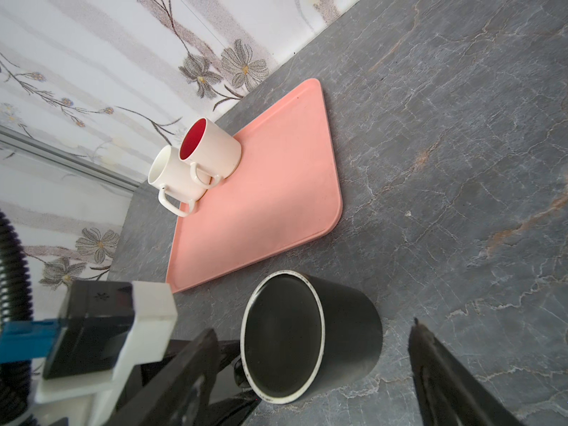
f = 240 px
How far back from the lens is the spot at pixel (449, 91)? No need to be exact.
~9 inches

Judging from the image, how far is the spot at pixel (449, 91) from the mug at pixel (313, 332)? No need to be exact.
~11 inches

depth of the spot at pixel (262, 71) relative to the mug at pixel (313, 332), how much more
No need to be exact.
~16 inches

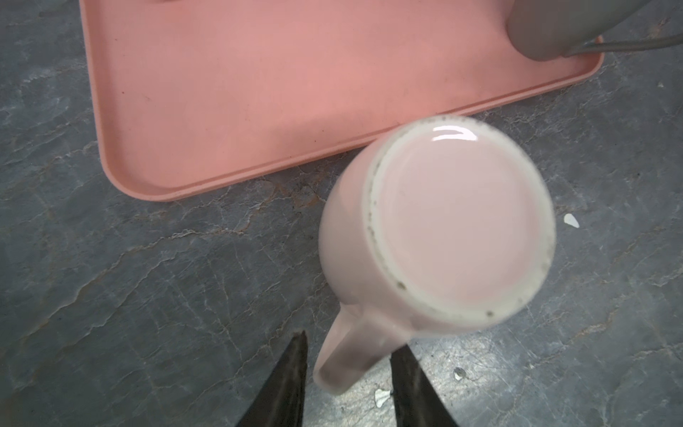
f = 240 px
How far back from the lens is the table at pixel (111, 296)? No need to be exact.
~6 inches

Judging from the image, how far is the table at pixel (111, 296) from the pink mug at pixel (443, 228)? No need to be exact.
~7 inches

depth of the tray at pixel (221, 111) relative to the spot at pixel (210, 349), how much more
No need to be exact.
~1 inch

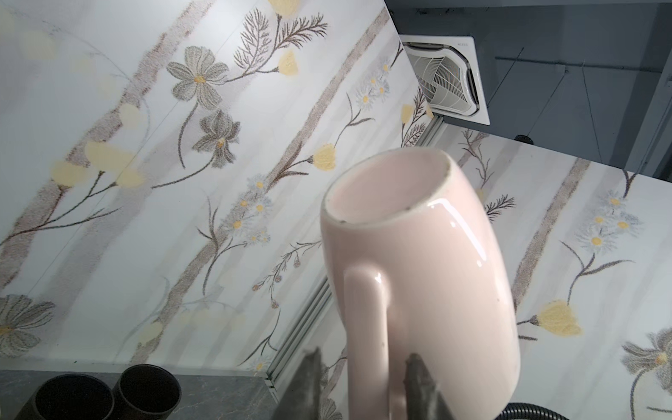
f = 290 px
How far back from the lens is the spot at pixel (663, 265)? No need to be exact.
~20 inches

Judging from the image, how far is the spot at pixel (314, 71) from the spot at pixel (663, 265)? No need to be exact.
~33 inches

